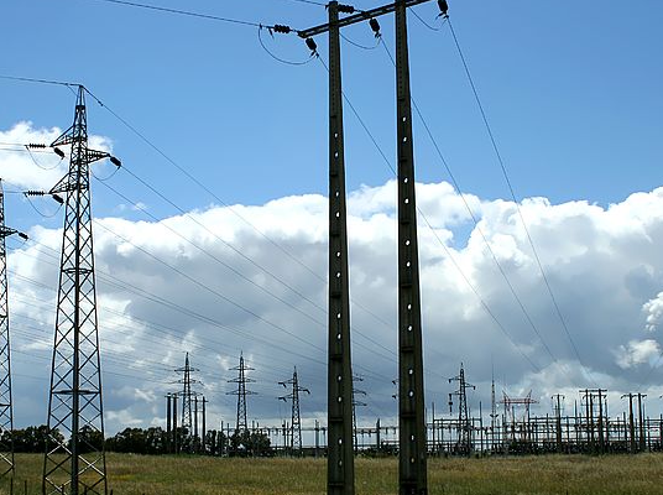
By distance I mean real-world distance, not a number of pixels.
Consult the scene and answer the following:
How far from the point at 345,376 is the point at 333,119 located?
20.2 ft

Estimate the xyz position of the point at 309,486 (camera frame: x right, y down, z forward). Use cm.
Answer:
(-119, 1314, 5028)

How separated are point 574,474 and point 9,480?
33679 millimetres

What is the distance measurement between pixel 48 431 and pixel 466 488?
867 inches

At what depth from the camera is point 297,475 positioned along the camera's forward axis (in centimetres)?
6235

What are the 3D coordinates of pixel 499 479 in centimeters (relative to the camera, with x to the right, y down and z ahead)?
(961, 1329, 5240)

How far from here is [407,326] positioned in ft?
62.6

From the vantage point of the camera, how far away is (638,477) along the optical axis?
54831 mm

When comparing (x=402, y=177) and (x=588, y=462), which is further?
(x=588, y=462)

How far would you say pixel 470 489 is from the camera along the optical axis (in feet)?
150

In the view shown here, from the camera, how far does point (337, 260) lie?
20.6m

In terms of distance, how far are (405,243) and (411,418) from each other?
12.0 feet

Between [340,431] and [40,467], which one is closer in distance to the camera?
[340,431]

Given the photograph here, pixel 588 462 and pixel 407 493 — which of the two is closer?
pixel 407 493

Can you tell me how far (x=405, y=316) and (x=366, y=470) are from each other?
5132 cm

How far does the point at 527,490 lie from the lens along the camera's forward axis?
1743 inches

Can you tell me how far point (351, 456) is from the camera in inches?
785

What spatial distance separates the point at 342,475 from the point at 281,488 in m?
31.4

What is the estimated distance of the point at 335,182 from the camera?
21.2 metres

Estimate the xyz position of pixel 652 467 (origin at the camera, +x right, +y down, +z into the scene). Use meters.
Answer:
(23.65, 16.16, 67.23)

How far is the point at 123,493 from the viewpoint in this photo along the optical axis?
4299cm
